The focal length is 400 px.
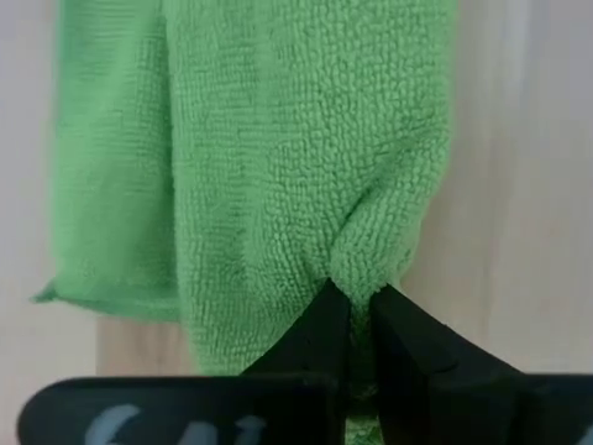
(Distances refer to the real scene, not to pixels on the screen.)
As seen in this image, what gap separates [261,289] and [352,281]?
29 millimetres

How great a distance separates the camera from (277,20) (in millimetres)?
109

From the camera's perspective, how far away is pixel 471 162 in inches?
4.90

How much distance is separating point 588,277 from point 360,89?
0.09m

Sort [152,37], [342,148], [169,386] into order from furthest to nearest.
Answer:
[152,37], [342,148], [169,386]

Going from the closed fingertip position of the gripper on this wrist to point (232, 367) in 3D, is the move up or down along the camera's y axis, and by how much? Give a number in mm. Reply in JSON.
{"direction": "down", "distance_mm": 23}

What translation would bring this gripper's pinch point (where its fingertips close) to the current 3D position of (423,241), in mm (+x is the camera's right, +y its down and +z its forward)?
(26, -14, 21)

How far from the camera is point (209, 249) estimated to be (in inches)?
4.70

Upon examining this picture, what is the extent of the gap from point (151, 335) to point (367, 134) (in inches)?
4.29

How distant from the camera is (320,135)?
0.10 meters

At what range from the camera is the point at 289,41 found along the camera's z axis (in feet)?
0.35

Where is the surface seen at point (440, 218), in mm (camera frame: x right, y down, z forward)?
(47, -1, 128)

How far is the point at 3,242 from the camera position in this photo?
0.516ft

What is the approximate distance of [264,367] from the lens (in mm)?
61

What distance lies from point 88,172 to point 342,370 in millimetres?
110

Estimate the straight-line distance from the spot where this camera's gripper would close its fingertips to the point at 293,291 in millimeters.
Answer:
16

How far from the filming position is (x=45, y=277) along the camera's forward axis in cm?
15.6

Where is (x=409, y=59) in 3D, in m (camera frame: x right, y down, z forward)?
(0.029, -0.042, 0.102)

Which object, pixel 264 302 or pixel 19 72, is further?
pixel 19 72

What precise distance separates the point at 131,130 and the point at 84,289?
59 mm

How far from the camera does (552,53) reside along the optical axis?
0.12 meters

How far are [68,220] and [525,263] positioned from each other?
152 mm

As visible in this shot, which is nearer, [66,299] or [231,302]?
[231,302]

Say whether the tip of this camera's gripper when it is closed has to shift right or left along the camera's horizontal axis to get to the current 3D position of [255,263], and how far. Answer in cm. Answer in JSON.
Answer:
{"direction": "left", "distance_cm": 2.7}

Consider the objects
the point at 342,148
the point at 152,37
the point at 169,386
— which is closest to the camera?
the point at 169,386

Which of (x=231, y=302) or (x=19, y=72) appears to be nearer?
(x=231, y=302)

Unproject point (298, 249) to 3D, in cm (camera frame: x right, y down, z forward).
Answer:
(0.1, 0.7, 10.7)
